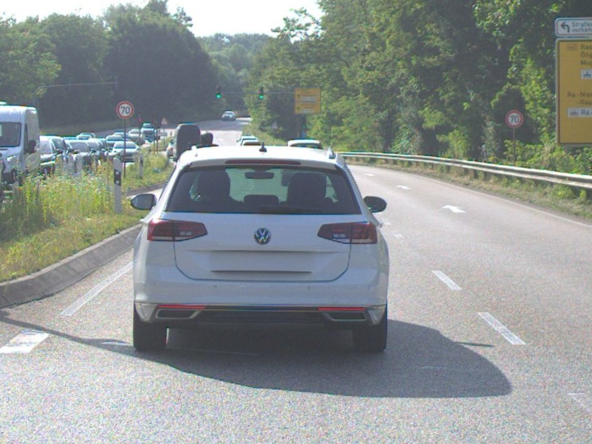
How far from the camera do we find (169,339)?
14121 mm

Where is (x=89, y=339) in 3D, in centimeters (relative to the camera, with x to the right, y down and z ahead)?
(-151, 85, 1583)

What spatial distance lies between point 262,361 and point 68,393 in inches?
83.4

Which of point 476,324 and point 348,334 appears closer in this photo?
point 348,334

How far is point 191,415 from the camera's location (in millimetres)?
11862

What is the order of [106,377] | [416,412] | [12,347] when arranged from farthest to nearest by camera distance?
[12,347]
[106,377]
[416,412]

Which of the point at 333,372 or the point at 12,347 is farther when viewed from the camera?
the point at 12,347

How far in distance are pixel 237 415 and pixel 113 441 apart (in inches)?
47.2

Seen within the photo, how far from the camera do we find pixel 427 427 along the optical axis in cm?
1146

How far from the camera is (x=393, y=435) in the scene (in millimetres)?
11062

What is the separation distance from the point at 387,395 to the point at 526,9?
194 feet

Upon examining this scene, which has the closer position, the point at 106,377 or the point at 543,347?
the point at 106,377

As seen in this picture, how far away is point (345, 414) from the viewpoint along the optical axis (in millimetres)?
11920

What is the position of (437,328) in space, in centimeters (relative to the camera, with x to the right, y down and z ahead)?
(112, 84, 1714)

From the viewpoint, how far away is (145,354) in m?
14.7

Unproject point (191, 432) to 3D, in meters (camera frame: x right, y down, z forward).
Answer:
(-0.53, 1.07, 11.06)

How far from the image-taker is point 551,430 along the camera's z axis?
11.3m

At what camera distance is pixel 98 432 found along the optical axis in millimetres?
10968

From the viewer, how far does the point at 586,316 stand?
1844cm

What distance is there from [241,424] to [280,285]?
2.29 m

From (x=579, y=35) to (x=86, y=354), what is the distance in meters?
47.1

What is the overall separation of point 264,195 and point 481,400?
2.08m

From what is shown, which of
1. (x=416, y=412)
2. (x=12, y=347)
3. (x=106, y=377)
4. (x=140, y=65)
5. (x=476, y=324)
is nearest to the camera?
(x=416, y=412)
